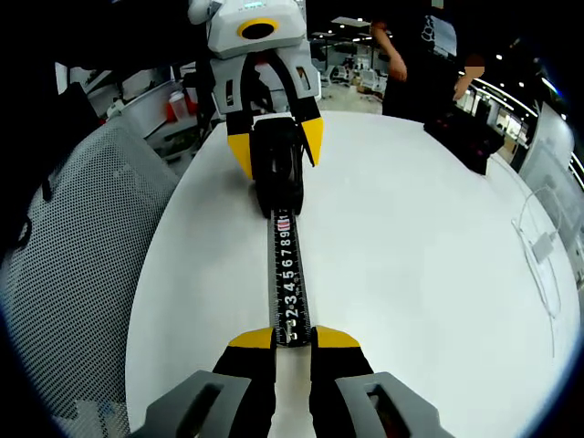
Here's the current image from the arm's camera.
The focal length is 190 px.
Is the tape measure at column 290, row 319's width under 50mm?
Yes.
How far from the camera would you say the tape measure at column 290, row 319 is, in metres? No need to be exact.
0.12
